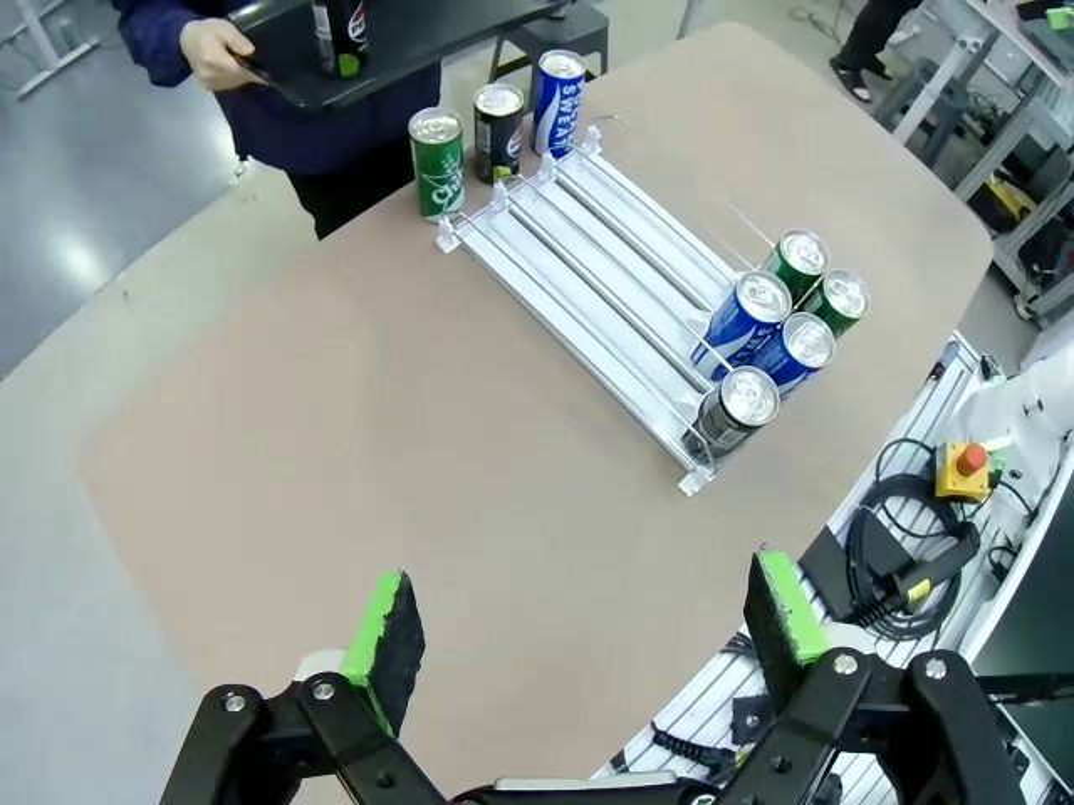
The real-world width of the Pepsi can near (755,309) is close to 5.2 cm.
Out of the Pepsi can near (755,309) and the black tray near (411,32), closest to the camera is the Pepsi can.
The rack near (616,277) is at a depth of 64.7 cm.
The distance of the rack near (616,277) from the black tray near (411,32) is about 37.6 cm.
